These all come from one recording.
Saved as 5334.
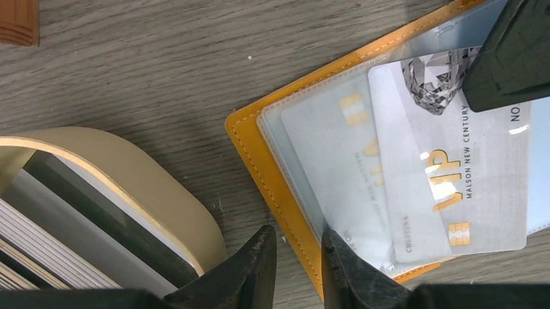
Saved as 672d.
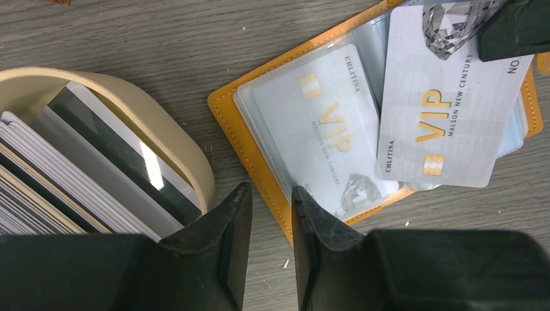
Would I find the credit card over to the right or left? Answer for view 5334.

Right

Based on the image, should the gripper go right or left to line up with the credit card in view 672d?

Right

